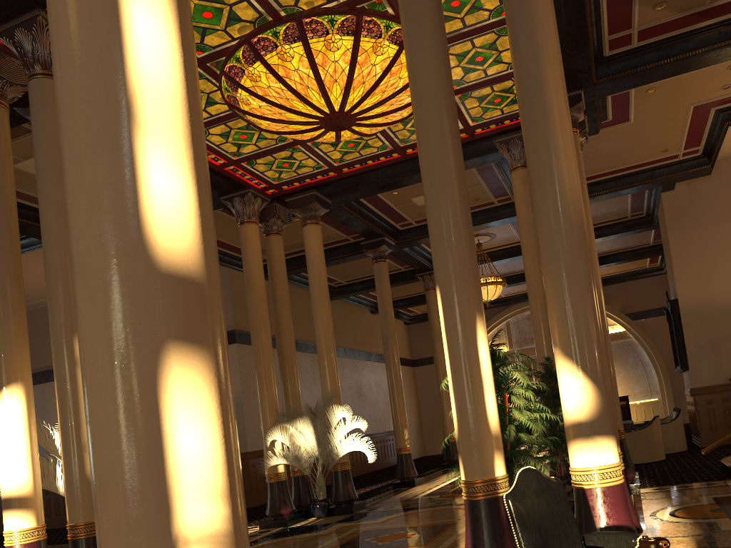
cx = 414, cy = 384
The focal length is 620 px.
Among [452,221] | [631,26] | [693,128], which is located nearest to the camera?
[452,221]

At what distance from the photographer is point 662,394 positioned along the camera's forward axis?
24.4 m

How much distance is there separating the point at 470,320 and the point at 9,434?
4.80 metres

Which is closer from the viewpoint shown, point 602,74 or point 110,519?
point 110,519

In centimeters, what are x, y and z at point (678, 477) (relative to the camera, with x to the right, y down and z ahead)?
(415, 146, 970)

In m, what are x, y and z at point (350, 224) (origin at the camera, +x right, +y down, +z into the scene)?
(-1.44, -3.46, 13.42)

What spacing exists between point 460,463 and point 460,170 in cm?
226

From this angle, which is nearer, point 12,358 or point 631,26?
point 12,358

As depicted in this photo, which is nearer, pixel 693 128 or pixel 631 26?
pixel 631 26

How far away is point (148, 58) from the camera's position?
4.93ft

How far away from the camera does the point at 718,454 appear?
39.8 ft

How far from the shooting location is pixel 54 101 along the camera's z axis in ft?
20.3

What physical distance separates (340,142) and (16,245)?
17.6ft

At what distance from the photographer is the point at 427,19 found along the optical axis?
4848 mm

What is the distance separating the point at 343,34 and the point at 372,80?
0.72 m

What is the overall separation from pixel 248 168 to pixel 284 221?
1.32 metres

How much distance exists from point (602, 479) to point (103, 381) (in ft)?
11.9

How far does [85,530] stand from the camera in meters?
5.86

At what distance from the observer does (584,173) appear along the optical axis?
9.22 m

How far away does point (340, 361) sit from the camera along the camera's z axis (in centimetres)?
2067

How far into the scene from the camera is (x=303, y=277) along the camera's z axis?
18208 millimetres

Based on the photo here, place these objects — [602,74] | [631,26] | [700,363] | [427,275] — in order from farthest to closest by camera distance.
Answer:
[427,275], [700,363], [602,74], [631,26]

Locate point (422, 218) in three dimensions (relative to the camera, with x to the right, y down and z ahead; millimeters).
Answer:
(147, -3898, 14581)
